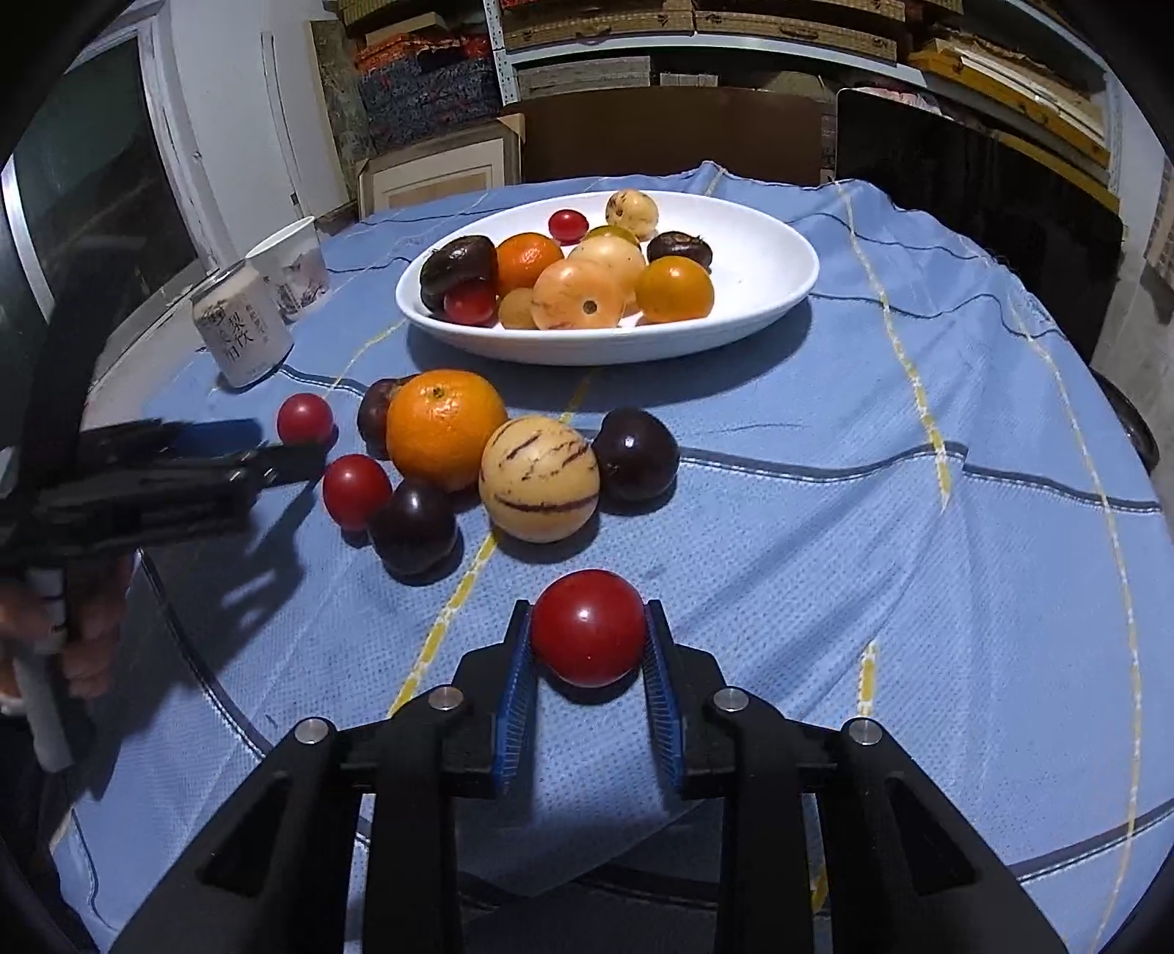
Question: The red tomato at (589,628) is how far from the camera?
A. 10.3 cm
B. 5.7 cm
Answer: A

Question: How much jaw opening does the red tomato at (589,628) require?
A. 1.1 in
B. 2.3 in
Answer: A

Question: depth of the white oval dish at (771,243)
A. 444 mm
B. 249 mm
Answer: B

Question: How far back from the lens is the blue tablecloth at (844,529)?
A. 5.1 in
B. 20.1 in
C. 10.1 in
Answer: A

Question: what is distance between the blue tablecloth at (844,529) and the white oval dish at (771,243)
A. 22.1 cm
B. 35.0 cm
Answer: A

